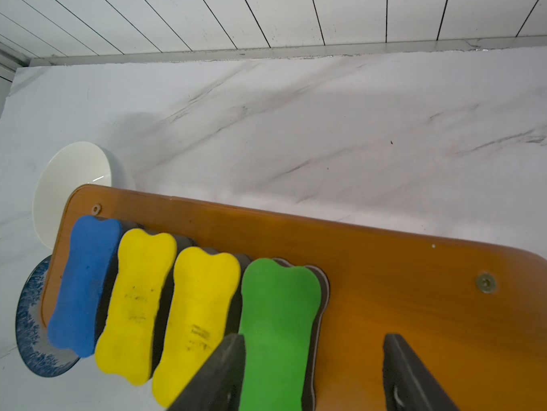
Question: From the wrist camera, does the yellow eraser located at (147, 252) show up left or right of the gripper? Tell me briefly.
Answer: The answer is left.

Question: remaining end effector advance to the plain white bowl located at (78, 165)? Report lengths in cm. Tell me briefly.
Answer: About 24.3 centimetres along the axis.

Question: Please find the distance between the blue-patterned bowl located at (48, 361) and the gripper's fingertips. Report lengths in cm. Tell me briefly.
Answer: 37.6 centimetres from the fingertips.

Question: how far is the plain white bowl located at (78, 165) off the gripper centerline, left or right? Report lengths in cm. Tell me briefly.
Answer: 28.8 centimetres left, roughly.

